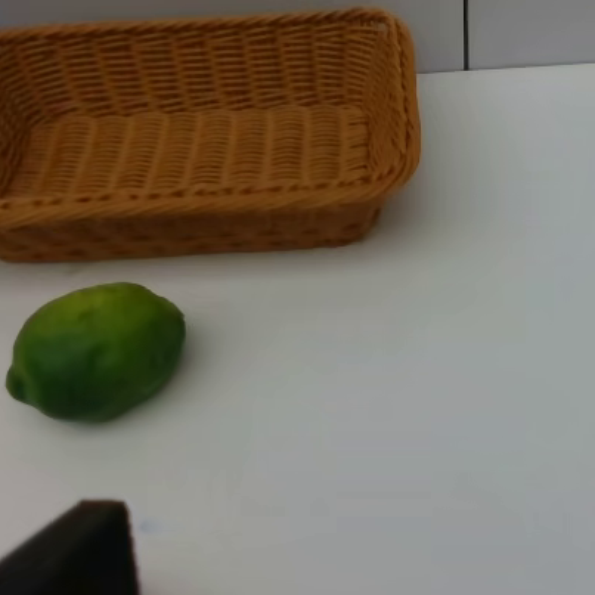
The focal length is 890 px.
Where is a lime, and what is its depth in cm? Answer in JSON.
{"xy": [96, 350], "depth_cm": 43.4}
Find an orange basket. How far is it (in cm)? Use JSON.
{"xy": [182, 127], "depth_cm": 63.4}
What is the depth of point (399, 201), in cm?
57.8
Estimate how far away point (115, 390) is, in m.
0.442
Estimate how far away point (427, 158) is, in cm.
60.6
